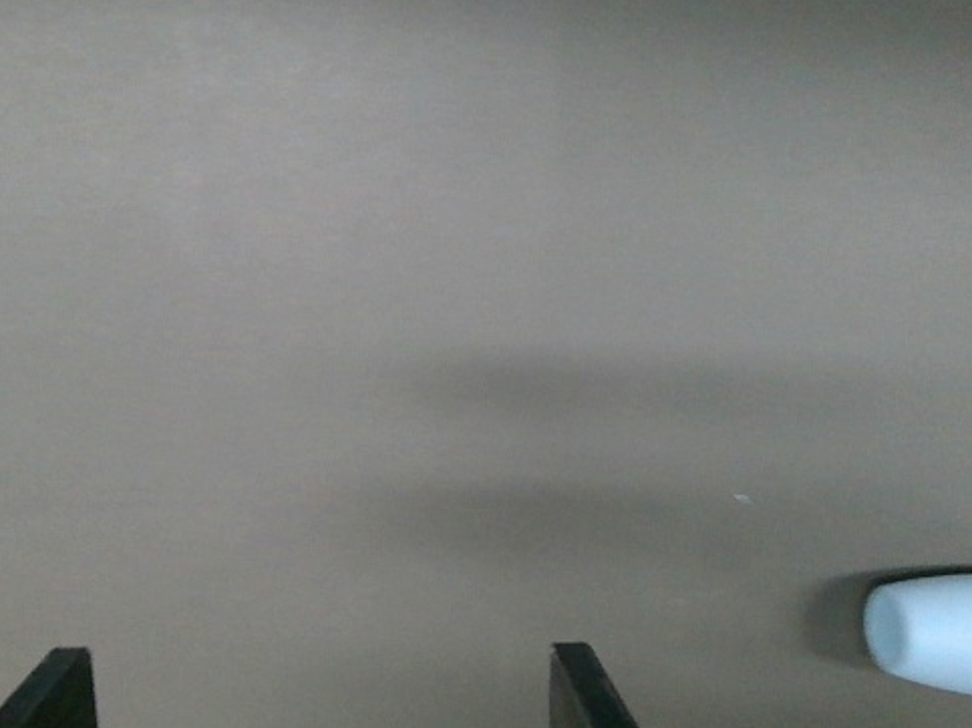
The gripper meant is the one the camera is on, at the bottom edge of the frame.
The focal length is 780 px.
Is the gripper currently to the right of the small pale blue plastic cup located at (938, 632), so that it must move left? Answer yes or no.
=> No
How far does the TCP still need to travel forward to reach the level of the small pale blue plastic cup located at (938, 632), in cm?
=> 27.5
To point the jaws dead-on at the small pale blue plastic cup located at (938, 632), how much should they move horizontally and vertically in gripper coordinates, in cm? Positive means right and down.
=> (33.5, 9.6)
